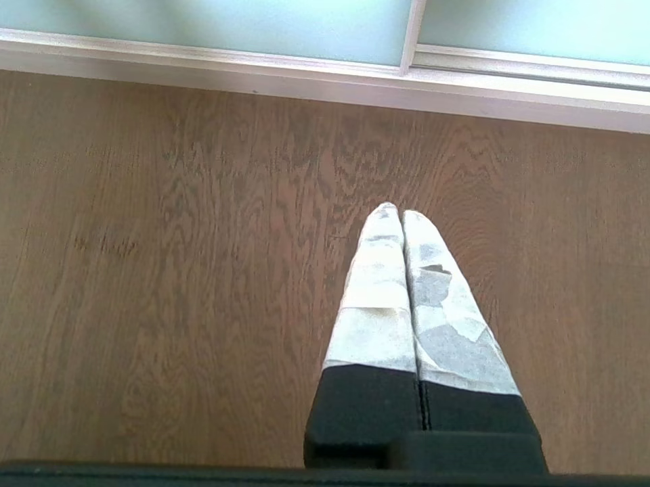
Operator: So how far away from us is the point at column 236, row 195 in this picture (cm)?
Robot: I'd say 67.0 cm.
Operator: How far away from the viewer does the point at column 36, row 64 sit (cm)?
Robot: Approximately 70.0 cm.
Operator: How far apart are the point at column 155, row 54 and the point at column 36, row 64 in real space, point to point (cm)?
Robot: It's about 21.1 cm.
Operator: Please determine how far apart the point at column 30, row 171 and the point at column 148, row 91 are. Use cm.
Robot: Estimated: 21.4 cm.
